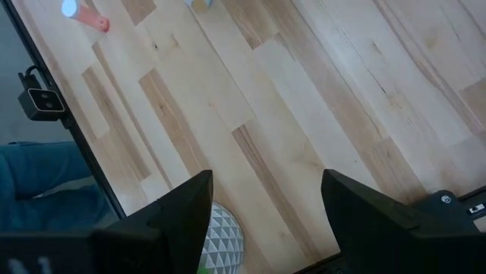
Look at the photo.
gripper approach offset of the patterned pot at (222, 256) (millimetres): 117
planar TCP move to the patterned pot at (222, 256) (millimetres; use signs: + is right and down): (-38, 165)
